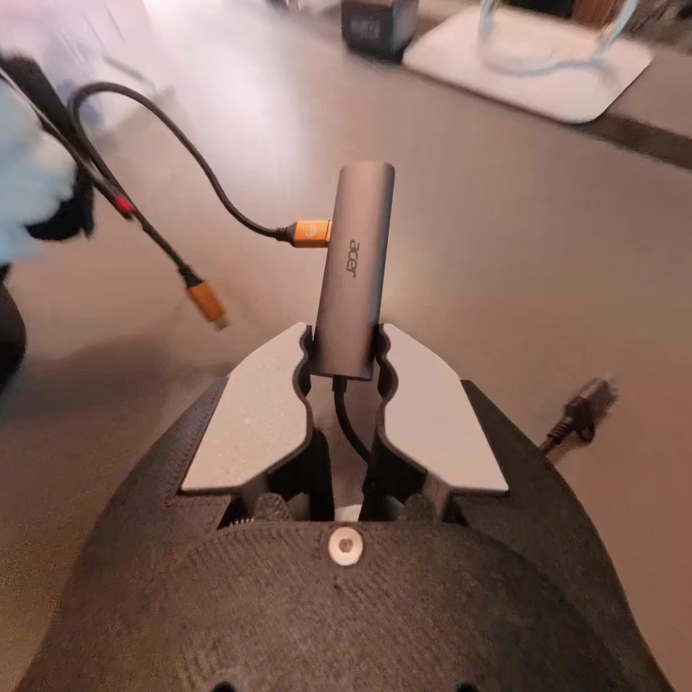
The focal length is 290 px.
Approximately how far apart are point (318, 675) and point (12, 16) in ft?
1.464

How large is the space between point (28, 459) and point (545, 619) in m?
0.257

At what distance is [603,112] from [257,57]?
397 millimetres

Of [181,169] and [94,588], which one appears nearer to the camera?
[94,588]

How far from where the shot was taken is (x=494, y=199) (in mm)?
239

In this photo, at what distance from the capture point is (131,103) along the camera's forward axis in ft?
1.077

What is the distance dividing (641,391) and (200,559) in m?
0.229

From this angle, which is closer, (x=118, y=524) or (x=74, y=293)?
(x=118, y=524)

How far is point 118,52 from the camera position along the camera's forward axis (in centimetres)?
29.9

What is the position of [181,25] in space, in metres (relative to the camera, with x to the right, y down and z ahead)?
(-0.240, -0.469, 0.424)

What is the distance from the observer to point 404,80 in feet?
1.061

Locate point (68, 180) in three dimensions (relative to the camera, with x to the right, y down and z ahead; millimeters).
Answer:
(-119, -71, 124)

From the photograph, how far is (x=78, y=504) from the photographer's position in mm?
162

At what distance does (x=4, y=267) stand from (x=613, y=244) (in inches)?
15.00

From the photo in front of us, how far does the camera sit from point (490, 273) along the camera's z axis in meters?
0.209

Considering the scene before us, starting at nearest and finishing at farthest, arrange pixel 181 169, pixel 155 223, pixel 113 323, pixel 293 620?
1. pixel 293 620
2. pixel 113 323
3. pixel 155 223
4. pixel 181 169

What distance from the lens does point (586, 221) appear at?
8.80 inches

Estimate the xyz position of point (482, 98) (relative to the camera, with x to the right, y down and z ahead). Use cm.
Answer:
(14.1, -25.6, 30.0)

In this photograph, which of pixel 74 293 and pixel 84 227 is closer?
pixel 84 227

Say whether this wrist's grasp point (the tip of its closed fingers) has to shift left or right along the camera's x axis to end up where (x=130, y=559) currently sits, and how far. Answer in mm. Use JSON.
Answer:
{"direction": "left", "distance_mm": 38}

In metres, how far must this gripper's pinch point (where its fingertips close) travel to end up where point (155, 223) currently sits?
0.221

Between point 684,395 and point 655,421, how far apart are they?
0.026 meters

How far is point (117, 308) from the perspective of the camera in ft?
0.710

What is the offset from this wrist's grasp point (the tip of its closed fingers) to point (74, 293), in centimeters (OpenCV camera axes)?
(-21.0, -3.2, 8.0)

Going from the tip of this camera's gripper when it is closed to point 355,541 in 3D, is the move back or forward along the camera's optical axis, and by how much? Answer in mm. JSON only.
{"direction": "back", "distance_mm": 93}

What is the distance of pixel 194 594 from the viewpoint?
0.044 meters

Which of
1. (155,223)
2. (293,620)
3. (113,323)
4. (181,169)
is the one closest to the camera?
(293,620)
